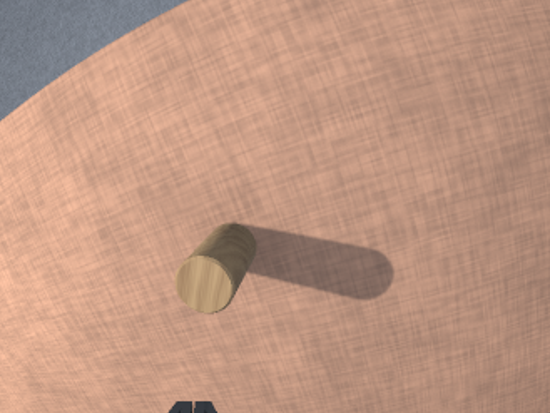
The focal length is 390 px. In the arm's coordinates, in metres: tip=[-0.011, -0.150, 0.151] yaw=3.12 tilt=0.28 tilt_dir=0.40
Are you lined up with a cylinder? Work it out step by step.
Cylinder: pixel (216, 268)
Where the gripper would land: (276, 230)
Offset right in the image ≈ -0.023 m
Offset up in the image ≈ 0.000 m
Image right, in the arm's axes = (cos(yaw), sin(yaw)) = (cos(3.12), sin(3.12)) = (-1.000, 0.022)
Image up, in the arm's axes = (-sin(yaw), cos(yaw)) = (-0.022, -1.000)
Move = offset right × image right + offset up × image up = -0.023 × (-1.000, 0.022) + 0.000 × (-0.022, -1.000) = (0.023, -0.001) m
Goal = tip + move = (-0.011, -0.150) + (0.023, -0.001) = (0.012, -0.151) m
Distance to move = √(0.023² + (-0.001)²) = 0.023 m
Lined up (within 0.02 m)? 0.023 ≥ 0.02, so no
